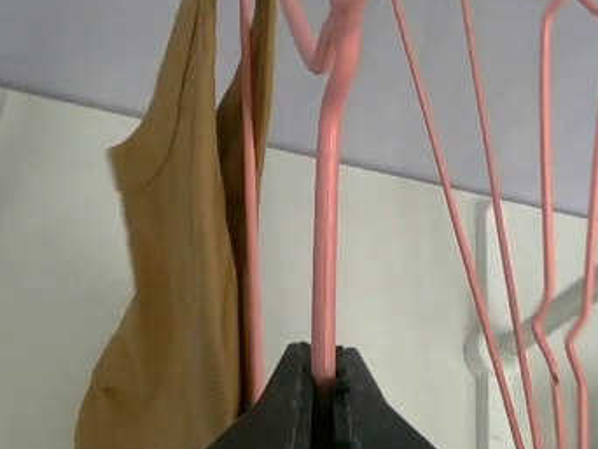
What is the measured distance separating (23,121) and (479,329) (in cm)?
49.6

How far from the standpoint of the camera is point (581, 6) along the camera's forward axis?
1.812 feet

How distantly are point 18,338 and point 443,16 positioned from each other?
0.443 m

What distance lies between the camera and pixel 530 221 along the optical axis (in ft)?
2.616

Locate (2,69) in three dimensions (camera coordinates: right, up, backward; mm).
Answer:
(-277, 145, -663)

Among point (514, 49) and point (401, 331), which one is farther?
point (401, 331)

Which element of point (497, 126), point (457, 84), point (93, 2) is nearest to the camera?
point (93, 2)

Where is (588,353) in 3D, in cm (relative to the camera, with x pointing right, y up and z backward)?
(32.0, -14.3, -72.6)

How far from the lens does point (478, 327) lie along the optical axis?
0.699m

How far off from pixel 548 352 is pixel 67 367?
453 mm

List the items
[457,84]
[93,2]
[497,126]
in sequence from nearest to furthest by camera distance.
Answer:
[93,2]
[457,84]
[497,126]

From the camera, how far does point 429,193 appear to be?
2.539 ft

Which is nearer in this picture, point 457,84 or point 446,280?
point 457,84

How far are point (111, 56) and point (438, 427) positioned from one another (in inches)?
18.11

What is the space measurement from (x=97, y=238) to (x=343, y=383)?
1.827 feet

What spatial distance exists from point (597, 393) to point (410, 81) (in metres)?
0.388

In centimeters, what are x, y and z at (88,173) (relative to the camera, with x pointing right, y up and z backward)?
(-20.0, 4.7, -66.5)

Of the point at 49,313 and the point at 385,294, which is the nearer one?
the point at 49,313

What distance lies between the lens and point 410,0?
562mm

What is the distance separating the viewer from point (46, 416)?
547 millimetres

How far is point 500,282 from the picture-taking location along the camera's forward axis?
0.718 metres

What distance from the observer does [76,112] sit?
0.695 metres

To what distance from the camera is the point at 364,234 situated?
720 mm
